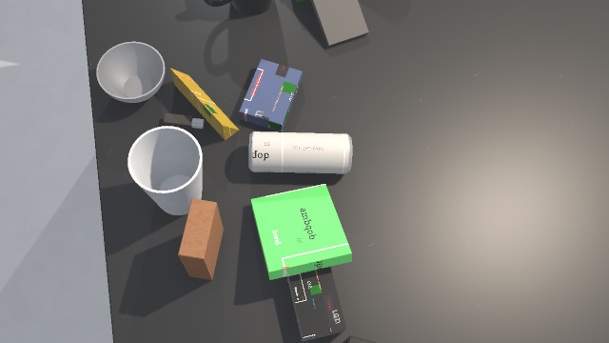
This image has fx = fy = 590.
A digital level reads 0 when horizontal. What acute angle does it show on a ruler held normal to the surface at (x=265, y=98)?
90 degrees

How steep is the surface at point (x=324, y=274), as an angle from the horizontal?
0 degrees

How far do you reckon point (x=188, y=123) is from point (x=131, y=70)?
5 inches

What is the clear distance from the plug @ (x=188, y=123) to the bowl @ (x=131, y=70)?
1 inch

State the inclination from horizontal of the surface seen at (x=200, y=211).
0 degrees

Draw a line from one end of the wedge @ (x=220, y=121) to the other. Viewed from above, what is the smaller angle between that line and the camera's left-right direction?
48 degrees

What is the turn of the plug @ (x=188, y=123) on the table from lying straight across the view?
6 degrees

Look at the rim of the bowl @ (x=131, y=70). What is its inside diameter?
3 inches

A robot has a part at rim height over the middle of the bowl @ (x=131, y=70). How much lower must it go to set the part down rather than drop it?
2 inches

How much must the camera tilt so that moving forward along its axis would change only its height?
23 degrees

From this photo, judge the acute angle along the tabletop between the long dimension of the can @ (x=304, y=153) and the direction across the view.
0 degrees

